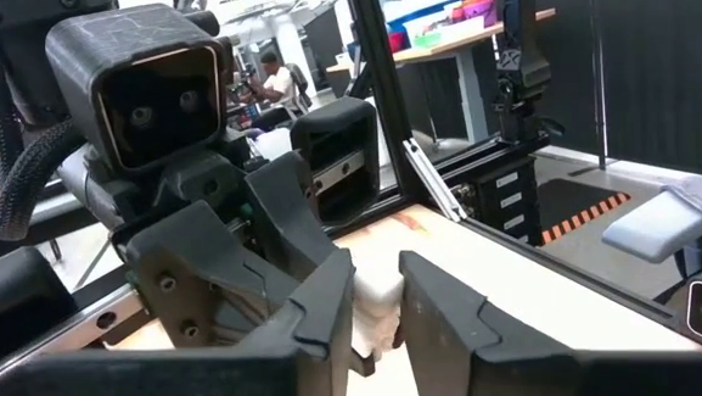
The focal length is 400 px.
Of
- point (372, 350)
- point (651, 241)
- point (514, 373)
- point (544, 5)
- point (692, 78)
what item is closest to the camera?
point (514, 373)

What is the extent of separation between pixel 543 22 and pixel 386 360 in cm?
263.7

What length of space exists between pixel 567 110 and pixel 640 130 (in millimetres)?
467

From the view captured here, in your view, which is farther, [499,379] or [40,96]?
[40,96]

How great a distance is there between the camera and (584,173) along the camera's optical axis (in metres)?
2.367

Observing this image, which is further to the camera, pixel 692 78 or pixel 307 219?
pixel 692 78

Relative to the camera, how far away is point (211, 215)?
132 millimetres

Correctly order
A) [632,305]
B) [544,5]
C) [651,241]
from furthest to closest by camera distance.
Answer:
1. [544,5]
2. [651,241]
3. [632,305]

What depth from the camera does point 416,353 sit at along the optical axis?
87mm

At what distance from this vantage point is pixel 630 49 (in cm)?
200.9

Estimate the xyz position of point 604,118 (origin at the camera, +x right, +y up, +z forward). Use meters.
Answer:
(1.460, 0.457, 2.300)

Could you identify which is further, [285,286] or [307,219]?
[307,219]

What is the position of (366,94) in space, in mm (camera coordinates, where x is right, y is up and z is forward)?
(23, 153, 587)

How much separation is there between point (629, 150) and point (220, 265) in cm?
266.5

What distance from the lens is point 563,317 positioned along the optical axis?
0.343 m

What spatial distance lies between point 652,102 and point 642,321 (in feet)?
7.248

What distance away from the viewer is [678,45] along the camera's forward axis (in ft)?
5.949

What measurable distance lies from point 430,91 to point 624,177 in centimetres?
165.4

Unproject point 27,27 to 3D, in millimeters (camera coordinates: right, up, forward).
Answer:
(-128, 67, 150)

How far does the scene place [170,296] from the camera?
0.128 meters

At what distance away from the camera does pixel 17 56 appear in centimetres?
15.3

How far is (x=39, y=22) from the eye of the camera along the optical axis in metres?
0.152

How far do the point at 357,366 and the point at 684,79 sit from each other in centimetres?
239.5
